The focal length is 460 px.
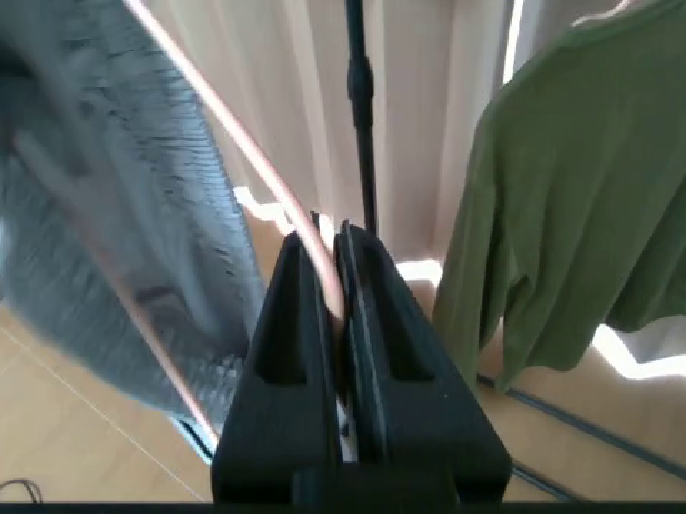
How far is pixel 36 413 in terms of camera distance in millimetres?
1219

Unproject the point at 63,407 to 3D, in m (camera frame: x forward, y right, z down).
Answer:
(1.221, -0.779, 0.420)

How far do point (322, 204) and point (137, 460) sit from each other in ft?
2.578

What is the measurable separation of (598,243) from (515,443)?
59.9 centimetres

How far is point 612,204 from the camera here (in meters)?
0.514

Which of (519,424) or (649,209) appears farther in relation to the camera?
(519,424)

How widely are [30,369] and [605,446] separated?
1482 mm

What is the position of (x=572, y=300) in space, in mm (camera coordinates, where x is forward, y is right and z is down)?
(648, 298, 57)

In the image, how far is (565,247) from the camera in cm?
55.9

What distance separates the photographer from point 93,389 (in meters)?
1.248

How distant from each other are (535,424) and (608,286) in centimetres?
50.4

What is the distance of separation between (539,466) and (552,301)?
51.4cm

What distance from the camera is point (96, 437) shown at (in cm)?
116.4

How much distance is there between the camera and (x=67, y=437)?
1.173 metres

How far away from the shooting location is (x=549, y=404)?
1022mm

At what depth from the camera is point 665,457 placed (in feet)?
3.149

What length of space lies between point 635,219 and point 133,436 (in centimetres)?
117.0

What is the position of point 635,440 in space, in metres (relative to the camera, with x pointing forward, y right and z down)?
(0.981, 0.569, 0.361)

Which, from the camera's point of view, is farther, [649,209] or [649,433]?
[649,433]

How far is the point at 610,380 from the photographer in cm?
103.7
